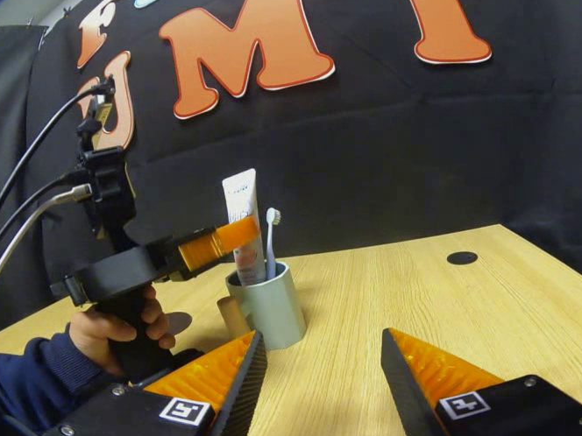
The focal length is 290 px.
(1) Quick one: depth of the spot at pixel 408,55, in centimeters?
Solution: 39.1 cm.
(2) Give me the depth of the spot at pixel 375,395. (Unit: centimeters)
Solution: 18.3 cm.
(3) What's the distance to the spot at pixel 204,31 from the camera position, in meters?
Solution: 0.454 m.
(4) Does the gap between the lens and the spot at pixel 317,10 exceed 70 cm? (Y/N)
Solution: N.
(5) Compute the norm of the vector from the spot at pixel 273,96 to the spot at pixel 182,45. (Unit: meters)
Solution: 0.271 m.
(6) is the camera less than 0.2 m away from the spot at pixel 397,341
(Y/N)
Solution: Y.
